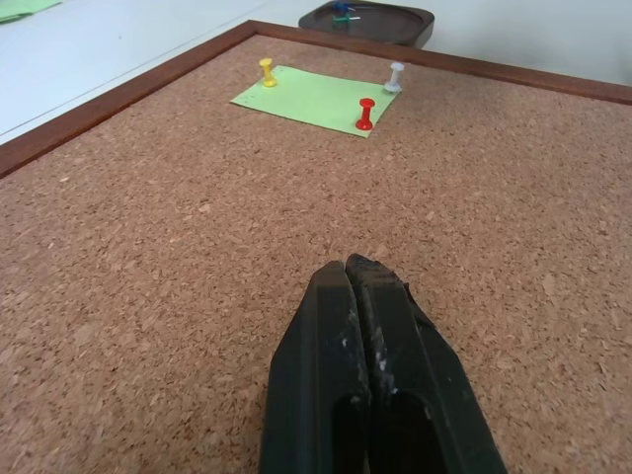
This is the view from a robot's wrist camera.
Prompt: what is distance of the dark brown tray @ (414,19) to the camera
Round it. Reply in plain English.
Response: The distance between the lens and the dark brown tray @ (414,19) is 29 centimetres.

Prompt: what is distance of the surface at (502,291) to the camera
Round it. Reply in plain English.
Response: The distance between the lens and the surface at (502,291) is 11 centimetres.

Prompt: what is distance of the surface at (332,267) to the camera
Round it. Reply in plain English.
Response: The distance between the lens and the surface at (332,267) is 10 centimetres.

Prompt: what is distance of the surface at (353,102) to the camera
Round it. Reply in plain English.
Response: The distance between the lens and the surface at (353,102) is 19 centimetres.

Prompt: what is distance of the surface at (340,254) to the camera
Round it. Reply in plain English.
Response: The distance between the lens and the surface at (340,254) is 12 centimetres.

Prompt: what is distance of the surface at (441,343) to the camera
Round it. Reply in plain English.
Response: The distance between the lens and the surface at (441,343) is 7 centimetres.

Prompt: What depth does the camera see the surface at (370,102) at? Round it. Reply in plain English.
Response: From the viewpoint of this photo, the surface at (370,102) is 17 centimetres away.

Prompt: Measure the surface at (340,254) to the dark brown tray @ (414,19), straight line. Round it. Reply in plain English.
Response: Between the surface at (340,254) and the dark brown tray @ (414,19), the distance is 25 centimetres.

